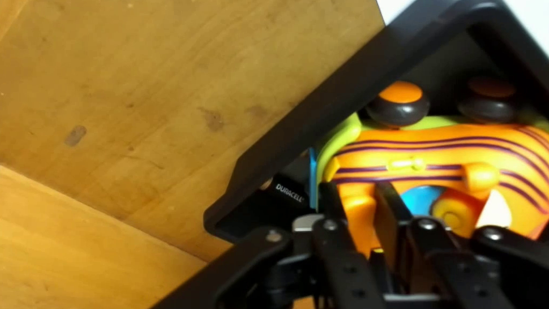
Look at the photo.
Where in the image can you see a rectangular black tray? (328, 112)
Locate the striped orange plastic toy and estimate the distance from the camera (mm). (446, 159), 164 mm
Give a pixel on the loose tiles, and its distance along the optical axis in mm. Not visible
